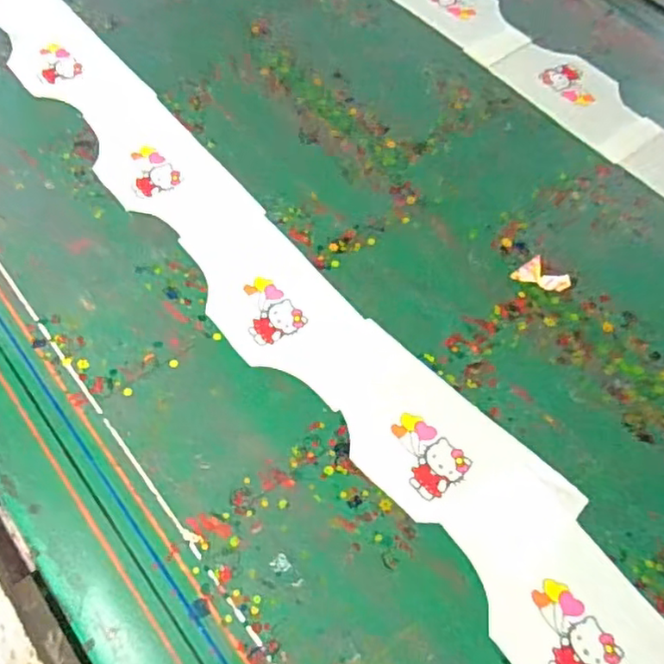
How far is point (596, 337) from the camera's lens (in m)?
0.76

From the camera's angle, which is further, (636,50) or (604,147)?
(636,50)

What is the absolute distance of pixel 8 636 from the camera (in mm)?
529

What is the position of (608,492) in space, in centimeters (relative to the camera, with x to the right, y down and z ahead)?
(26.8, 16.0, 66.3)

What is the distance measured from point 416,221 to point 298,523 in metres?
0.40

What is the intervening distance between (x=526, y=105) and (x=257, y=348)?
534mm

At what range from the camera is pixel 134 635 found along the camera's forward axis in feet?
1.75

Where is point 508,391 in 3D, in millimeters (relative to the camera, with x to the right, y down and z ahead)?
(184, 65, 709)

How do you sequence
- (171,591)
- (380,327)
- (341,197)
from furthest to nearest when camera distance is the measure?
(341,197), (380,327), (171,591)

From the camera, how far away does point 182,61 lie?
3.022ft

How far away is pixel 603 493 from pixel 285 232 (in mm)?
443

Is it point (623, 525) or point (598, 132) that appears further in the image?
point (598, 132)

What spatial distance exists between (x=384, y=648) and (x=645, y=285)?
1.708 feet

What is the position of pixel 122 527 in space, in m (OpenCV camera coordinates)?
(-0.197, 0.184, 0.577)

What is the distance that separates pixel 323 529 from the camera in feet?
1.97

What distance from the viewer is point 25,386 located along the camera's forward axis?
63.2cm

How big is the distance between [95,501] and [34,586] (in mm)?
91

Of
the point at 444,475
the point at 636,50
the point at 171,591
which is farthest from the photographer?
the point at 636,50

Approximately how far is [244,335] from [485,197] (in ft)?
1.20

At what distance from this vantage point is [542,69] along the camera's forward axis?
98.2 cm

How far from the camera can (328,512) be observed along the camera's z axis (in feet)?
2.00

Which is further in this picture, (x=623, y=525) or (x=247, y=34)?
(x=247, y=34)

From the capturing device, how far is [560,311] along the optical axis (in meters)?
0.77
